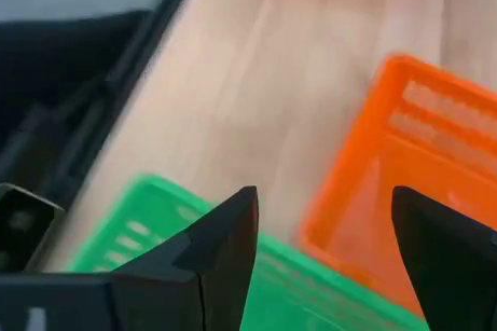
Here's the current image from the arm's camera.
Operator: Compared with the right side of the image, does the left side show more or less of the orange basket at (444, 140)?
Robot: less
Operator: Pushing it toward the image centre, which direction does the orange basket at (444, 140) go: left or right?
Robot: left
